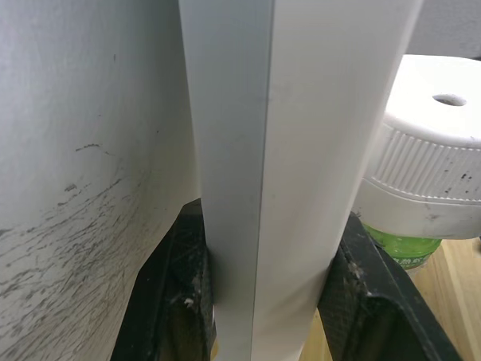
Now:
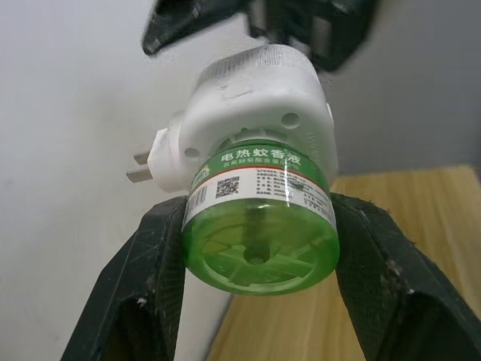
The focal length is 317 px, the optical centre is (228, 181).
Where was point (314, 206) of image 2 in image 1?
moved
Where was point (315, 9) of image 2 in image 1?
out of view
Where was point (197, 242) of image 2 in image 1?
moved
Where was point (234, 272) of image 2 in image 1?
moved
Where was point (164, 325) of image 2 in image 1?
on the gripper
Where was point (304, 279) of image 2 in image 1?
moved
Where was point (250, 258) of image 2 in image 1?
moved
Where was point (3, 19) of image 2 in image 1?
out of view
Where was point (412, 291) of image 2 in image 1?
on the gripper
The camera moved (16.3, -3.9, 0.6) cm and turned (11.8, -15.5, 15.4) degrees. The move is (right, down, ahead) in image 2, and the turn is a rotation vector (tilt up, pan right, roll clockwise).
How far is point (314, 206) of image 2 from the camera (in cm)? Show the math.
In image 1: it moved, so can't triangulate
Estimated depth ≈ 7.4 cm
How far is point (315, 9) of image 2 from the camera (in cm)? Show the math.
In image 1: out of view, so can't triangulate
Estimated depth ≈ 13.0 cm
